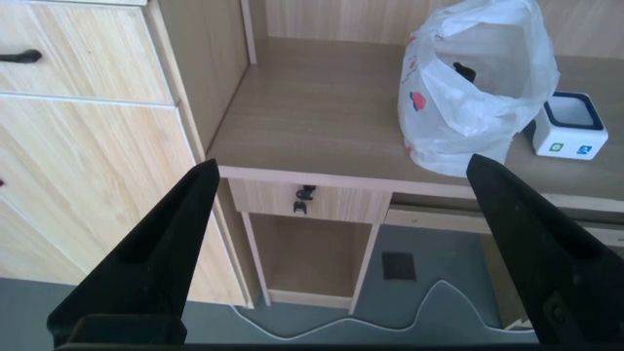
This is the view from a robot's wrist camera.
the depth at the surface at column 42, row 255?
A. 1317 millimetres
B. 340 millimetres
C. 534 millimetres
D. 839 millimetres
D
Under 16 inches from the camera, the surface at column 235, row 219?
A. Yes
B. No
B
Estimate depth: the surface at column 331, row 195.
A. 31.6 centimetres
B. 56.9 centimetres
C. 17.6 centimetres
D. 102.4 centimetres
B
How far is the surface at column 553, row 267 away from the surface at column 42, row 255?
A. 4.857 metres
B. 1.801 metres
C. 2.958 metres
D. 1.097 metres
D
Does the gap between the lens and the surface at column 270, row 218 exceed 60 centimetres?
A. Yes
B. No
A
